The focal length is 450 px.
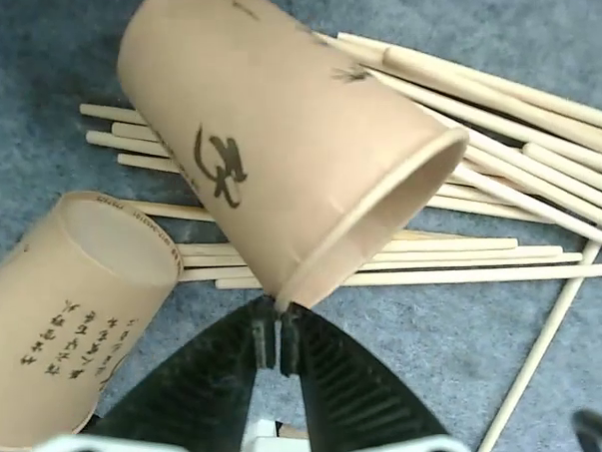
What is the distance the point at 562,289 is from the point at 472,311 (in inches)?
1.66

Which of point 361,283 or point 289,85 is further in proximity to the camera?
point 361,283

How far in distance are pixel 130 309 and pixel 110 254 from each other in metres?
0.021

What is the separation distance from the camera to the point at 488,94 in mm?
174

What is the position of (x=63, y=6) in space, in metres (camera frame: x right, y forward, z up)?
(-0.092, 0.176, 0.085)

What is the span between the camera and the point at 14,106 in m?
0.190

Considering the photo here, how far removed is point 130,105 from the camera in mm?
189

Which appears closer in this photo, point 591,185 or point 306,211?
point 306,211

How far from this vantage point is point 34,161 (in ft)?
0.651

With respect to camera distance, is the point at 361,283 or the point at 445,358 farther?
the point at 445,358

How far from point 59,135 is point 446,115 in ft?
0.532

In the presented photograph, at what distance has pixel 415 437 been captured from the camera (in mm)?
80

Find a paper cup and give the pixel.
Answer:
[277,147]

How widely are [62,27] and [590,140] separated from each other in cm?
21.4

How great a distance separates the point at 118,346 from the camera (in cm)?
17.3

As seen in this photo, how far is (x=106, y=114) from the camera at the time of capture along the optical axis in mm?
186

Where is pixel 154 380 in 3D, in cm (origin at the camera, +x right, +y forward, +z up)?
(-3.0, 9.2, -3.1)

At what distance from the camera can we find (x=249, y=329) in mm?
113
